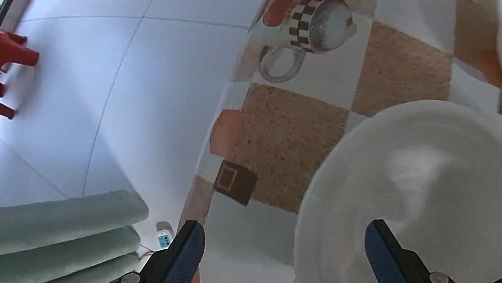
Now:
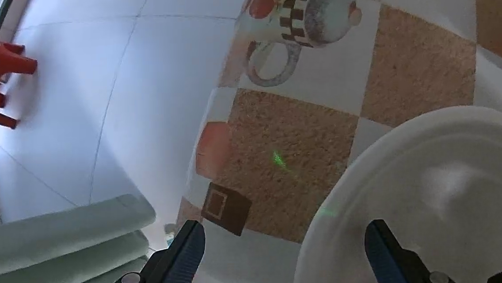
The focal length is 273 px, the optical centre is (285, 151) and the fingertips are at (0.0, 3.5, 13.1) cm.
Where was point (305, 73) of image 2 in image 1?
[307, 73]
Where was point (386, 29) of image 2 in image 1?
[375, 41]
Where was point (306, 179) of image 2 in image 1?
[305, 158]
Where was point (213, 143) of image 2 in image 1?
[227, 127]
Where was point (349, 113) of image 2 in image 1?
[342, 107]
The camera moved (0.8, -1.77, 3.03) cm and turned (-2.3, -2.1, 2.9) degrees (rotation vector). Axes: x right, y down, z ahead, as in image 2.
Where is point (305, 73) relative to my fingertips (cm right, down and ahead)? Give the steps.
Match in image 1: (307, 73)
Lens distortion: small
Without the rotation = (307, 73) rotated by (2.3, 2.1, -2.9) degrees = (313, 59)
Parallax in y = 59 - 73 = -14 px
Pixels from centre = 59 - 151 = -92 px
Depth = (focal length × move down - pixels from centre × move ahead) / parallax = (273 × (-1.77) - (-92) × 3.03) / (-14) = (-483.21 - (-278.76)) / (-14) = -204.45 / (-14) = 14.6 cm
Right of the camera = (x - centre x) × depth / focal length = (305 - 285) × 14.6 / 273 = 1.1 cm
Down from the camera = (y - centre y) × depth / focal length = (73 - 151) × 14.6 / 273 = -4.2 cm
From the fingertips = (right, down, depth) - fingertips = (1.1, -4.2, 14.6) - (0.0, 3.5, 13.1) = (1.1, -7.7, 1.5) cm
Between the fingers? no
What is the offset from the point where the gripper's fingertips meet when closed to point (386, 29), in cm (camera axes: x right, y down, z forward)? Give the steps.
Match in image 1: (375, 41)
Lens distortion: too large to triangulate
Depth by eye ≈ 14.2 cm
Right of the camera ≈ 6.0 cm
Down from the camera ≈ -7.2 cm
From the fingertips = (right, down, depth) - fingertips = (6.0, -7.2, 14.2) - (0.0, 3.5, 13.1) = (6.0, -10.7, 1.1) cm
Between the fingers? no
